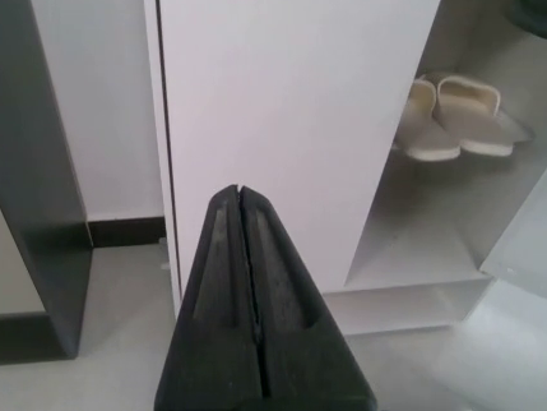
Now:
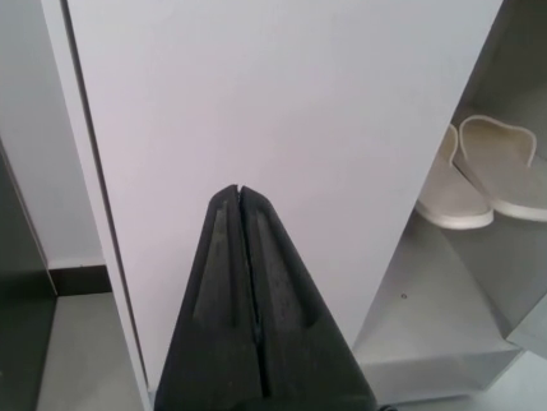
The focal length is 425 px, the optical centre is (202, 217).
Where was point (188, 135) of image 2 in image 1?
[227, 73]
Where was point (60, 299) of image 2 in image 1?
[95, 250]
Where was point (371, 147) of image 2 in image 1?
[361, 85]
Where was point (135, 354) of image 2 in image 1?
[173, 268]
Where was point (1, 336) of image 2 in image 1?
[58, 263]
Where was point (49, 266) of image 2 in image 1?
[87, 218]
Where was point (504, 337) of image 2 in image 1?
[477, 268]
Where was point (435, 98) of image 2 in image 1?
[406, 47]
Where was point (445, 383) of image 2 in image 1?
[430, 313]
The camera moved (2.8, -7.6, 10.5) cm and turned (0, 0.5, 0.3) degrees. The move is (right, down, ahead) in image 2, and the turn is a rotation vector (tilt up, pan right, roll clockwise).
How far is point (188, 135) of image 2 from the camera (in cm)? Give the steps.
Same point in image 1: (227, 73)
Lens distortion: small
Without the rotation = (227, 73) rotated by (0, -0.5, -0.3) degrees = (223, 73)
Disparity in y = 73 - 135 = -62 px
Pixels from centre = 73 - 217 = -144 px
Depth = (focal length · move down - pixels from centre · move ahead) / disparity = (425 · (-7.6) - (-144) · 10.5) / (-62) = (-3230 - (-1512)) / (-62) = -1718 / (-62) = 27.7 cm
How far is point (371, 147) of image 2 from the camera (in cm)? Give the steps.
Same point in image 1: (361, 85)
Lens distortion: small
Without the rotation = (361, 85) rotated by (0, -0.5, -0.3) degrees = (356, 85)
Disparity in y = 85 - 147 = -62 px
Pixels from centre = 85 - 217 = -132 px
Depth = (focal length · move down - pixels from centre · move ahead) / disparity = (425 · (-7.6) - (-132) · 10.5) / (-62) = (-3230 - (-1386)) / (-62) = -1844 / (-62) = 29.7 cm
